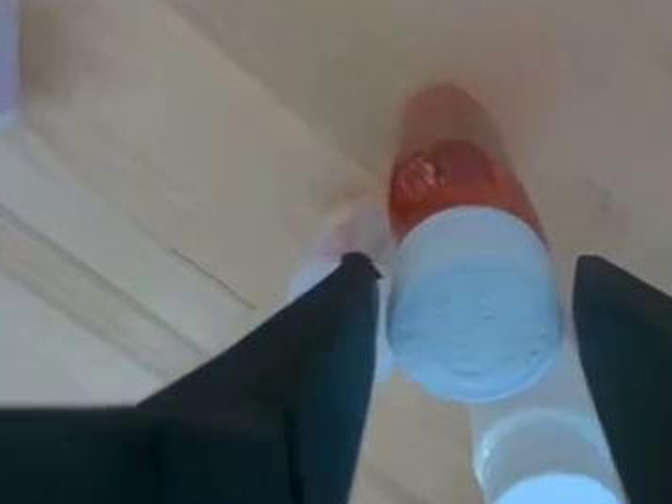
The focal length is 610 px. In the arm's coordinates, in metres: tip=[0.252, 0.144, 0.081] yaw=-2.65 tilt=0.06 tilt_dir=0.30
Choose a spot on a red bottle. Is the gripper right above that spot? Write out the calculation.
Red bottle: pixel (459, 244)
Where the gripper would land: (479, 284)
Gap right in the picture ~ -0.003 m
Gap up in the picture ~ 0.006 m
Picture right, in the arm's axes = (cos(yaw), sin(yaw)) = (cos(-2.65), sin(-2.65)) = (-0.882, -0.472)
Picture up, in the arm's axes = (-sin(yaw), cos(yaw)) = (0.472, -0.882)
Move = gap right * picture right + gap up * picture up = -0.003 * (-0.882, -0.472) + 0.006 * (0.472, -0.882) = (0.005, -0.004) m
Goal = tip + move = (0.252, 0.144) + (0.005, -0.004) = (0.257, 0.140) m
Distance to move = sqrt(0.005**2 + (-0.004)**2) = 0.006 m
Lined up (within 0.02 m)? 0.006 < 0.02, so yes
